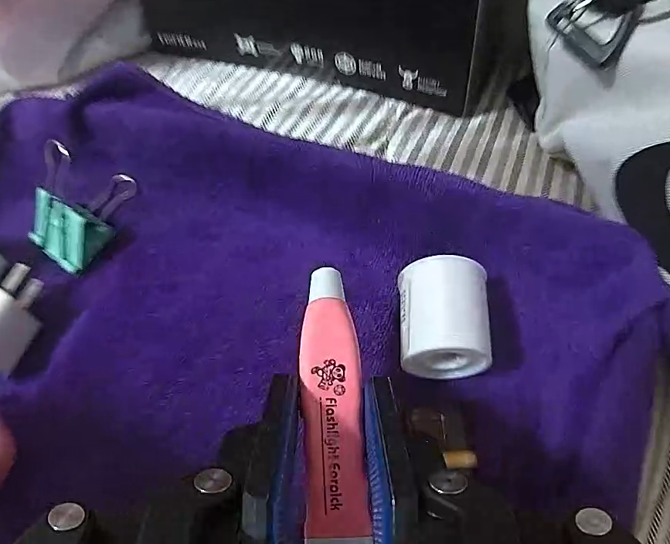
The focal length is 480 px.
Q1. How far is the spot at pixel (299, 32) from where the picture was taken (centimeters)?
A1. Somewhere near 22.8 centimeters.

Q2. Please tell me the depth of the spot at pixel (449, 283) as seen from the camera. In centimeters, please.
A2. Somewhere near 14.2 centimeters.

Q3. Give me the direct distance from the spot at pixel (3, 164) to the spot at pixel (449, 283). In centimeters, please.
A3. About 24.5 centimeters apart.

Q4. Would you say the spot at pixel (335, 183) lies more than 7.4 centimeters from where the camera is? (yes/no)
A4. Yes.

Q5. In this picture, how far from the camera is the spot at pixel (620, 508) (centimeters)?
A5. Its depth is about 9.9 centimeters.

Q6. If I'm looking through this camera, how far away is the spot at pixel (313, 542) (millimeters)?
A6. Approximately 96 millimeters.

